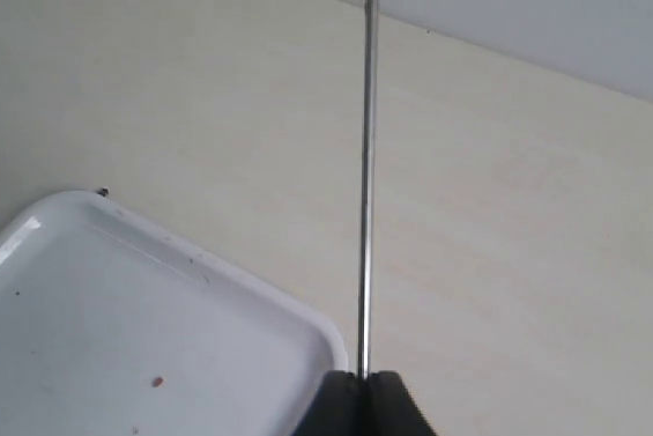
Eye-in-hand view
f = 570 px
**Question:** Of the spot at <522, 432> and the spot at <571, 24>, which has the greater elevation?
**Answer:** The spot at <571, 24> is higher.

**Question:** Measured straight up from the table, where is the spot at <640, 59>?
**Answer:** Its height is 2.4 centimetres.

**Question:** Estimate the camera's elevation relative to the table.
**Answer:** It's 24.4 centimetres up.

